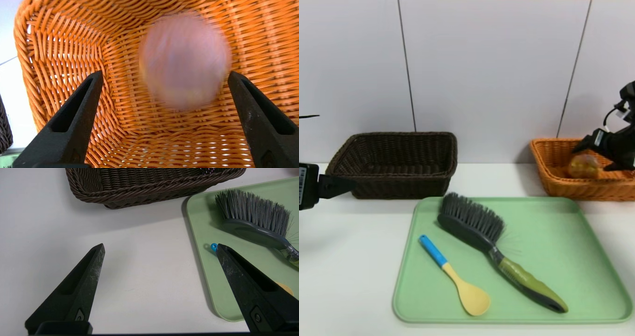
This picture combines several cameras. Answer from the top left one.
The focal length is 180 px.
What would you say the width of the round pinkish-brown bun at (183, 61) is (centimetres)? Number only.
9.3
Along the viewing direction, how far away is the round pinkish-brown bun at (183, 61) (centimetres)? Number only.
17.7
